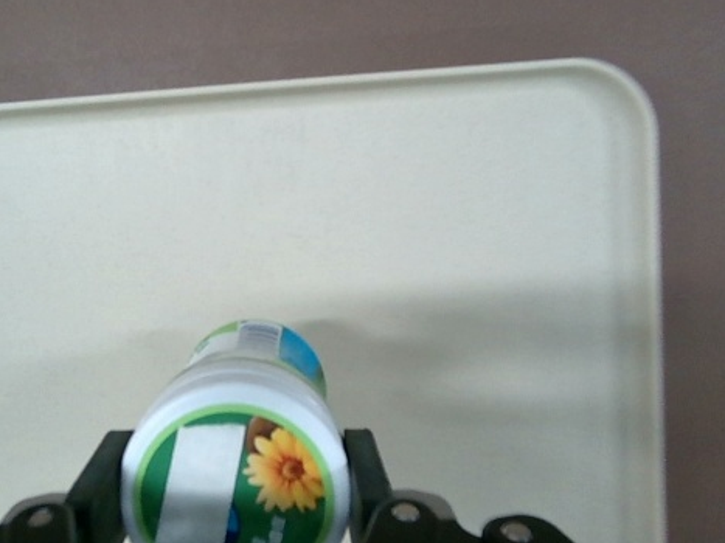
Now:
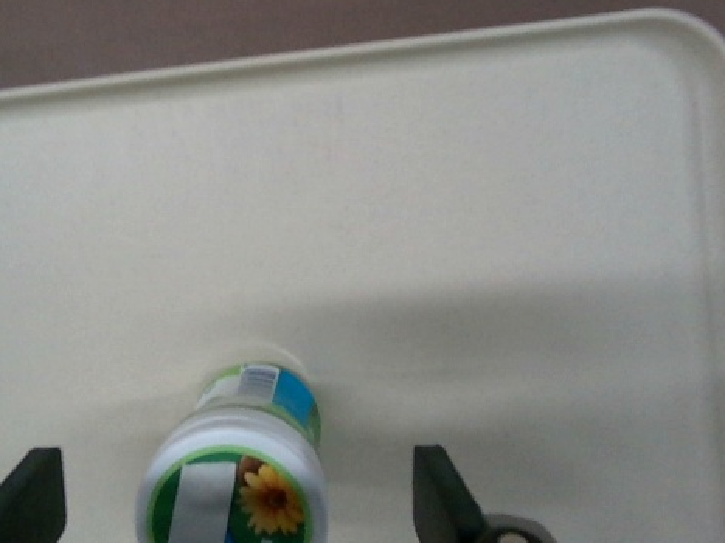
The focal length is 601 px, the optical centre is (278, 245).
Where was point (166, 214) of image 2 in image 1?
[146, 219]
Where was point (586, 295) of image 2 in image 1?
[511, 307]
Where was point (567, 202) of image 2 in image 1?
[498, 224]
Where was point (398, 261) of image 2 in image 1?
[348, 269]
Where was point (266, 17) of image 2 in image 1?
[241, 47]
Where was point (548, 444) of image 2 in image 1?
[472, 435]
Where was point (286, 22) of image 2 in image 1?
[258, 53]
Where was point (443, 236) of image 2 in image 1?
[388, 249]
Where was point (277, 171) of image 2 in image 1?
[245, 185]
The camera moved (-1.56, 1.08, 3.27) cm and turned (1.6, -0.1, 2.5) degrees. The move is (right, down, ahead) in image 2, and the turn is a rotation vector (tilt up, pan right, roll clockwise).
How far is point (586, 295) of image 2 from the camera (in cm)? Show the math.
Match in image 1: (511, 307)
Lens distortion: small
Corrected for the turn = (511, 307) rotated by (-1.6, 0.1, -2.5) degrees = (516, 314)
Shift in x = 516 - 586 = -70 px
Pixels from centre = 516 - 278 = 238 px
Depth = (focal length * move right - pixels from centre * move ahead) / shift = (601 * (-1.56) - 238 * 3.27) / (-70) = (-937.56 - 778.26) / (-70) = -1715.82 / (-70) = 24.5 cm
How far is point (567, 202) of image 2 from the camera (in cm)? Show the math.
Match in image 1: (498, 224)
Lens distortion: small
Corrected for the turn = (498, 224) rotated by (-1.6, 0.1, -2.5) degrees = (498, 231)
Shift in x = 498 - 567 = -69 px
Pixels from centre = 498 - 278 = 220 px
Depth = (focal length * move right - pixels from centre * move ahead) / shift = (601 * (-1.56) - 220 * 3.27) / (-69) = (-937.56 - 719.4) / (-69) = -1656.96 / (-69) = 24.0 cm
